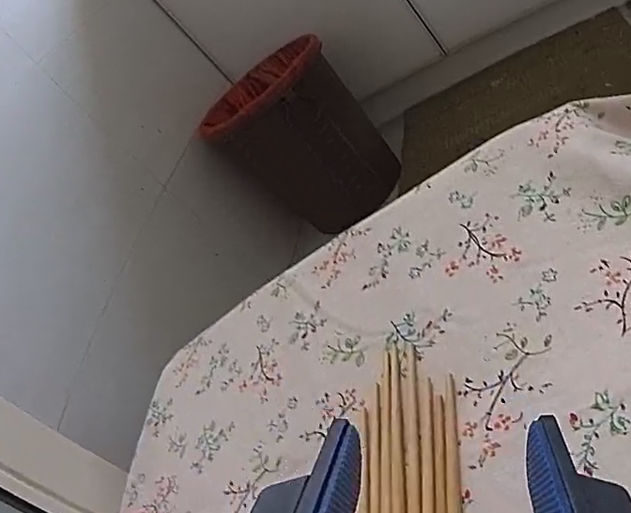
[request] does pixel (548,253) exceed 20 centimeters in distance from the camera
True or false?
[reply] True
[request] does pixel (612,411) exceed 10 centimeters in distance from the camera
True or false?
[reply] True
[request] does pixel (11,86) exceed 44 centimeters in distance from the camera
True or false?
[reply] True
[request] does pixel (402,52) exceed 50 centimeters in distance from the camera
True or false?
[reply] True
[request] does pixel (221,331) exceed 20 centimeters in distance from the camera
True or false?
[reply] True
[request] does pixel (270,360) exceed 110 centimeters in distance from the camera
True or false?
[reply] False
